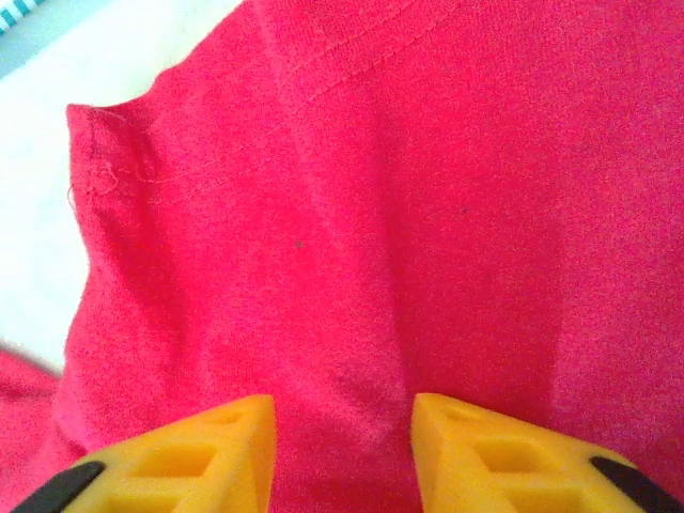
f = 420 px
side-to-side offset of the stitched hem at (x=118, y=176) from fingertips
[a] 6.4 cm right
[b] 6.4 cm left
Answer:
[b] 6.4 cm left
How far past the fingertips, in the pointing direction, is the stitched hem at (x=118, y=176)?
[a] 4.9 cm
[b] 23.9 cm
[c] 10.8 cm
Answer:
[a] 4.9 cm
